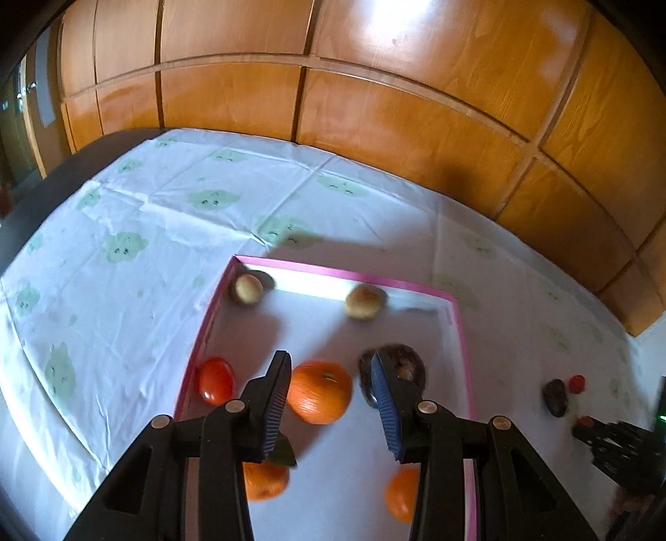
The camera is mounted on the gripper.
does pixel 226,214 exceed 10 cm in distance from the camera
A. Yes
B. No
A
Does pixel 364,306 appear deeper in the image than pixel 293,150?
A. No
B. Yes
A
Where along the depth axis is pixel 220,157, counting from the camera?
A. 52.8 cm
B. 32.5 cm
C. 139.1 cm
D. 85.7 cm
B
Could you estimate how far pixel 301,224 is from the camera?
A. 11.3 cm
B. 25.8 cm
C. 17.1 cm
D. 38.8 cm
B
